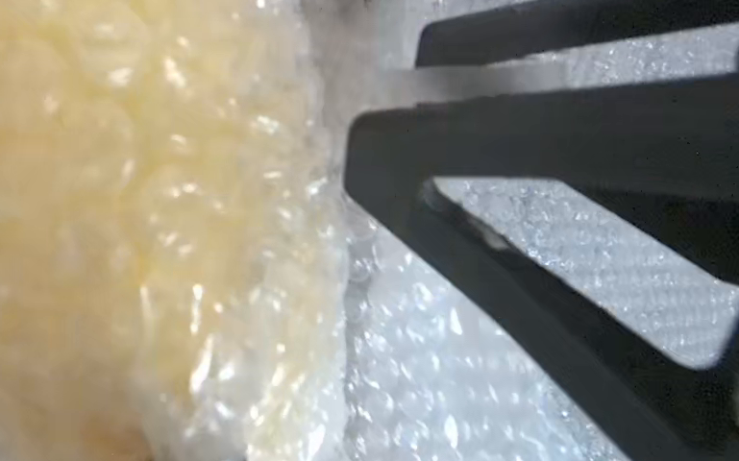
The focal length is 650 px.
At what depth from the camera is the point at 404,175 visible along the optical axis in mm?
116

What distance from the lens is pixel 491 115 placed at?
106 millimetres

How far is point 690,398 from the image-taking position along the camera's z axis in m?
0.115

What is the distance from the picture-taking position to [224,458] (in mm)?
88

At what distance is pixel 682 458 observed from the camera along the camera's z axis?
11.1cm

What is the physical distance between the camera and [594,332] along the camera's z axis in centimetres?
11.7

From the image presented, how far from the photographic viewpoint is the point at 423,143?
0.367 feet
